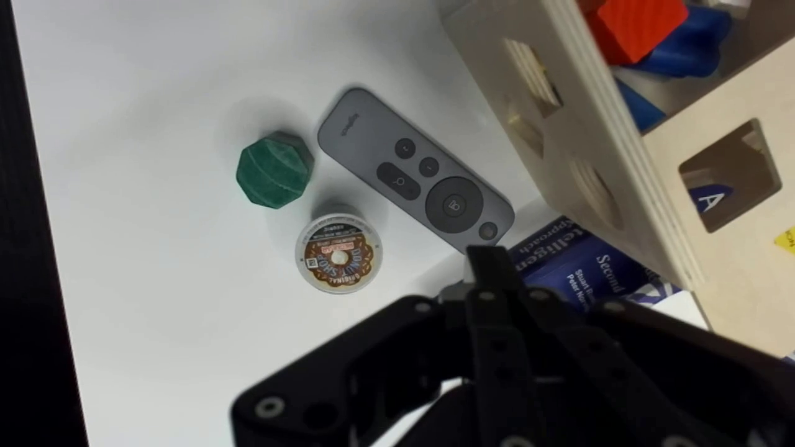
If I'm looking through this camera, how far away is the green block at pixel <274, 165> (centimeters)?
around 25.2 cm
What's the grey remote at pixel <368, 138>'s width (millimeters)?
around 46 mm
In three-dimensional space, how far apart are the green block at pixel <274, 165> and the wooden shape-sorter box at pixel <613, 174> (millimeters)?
around 170 mm
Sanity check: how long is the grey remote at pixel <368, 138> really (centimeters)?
around 13.9 cm
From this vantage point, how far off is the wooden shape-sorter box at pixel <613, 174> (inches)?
around 7.0 in
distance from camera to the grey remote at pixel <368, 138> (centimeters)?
around 28.7 cm
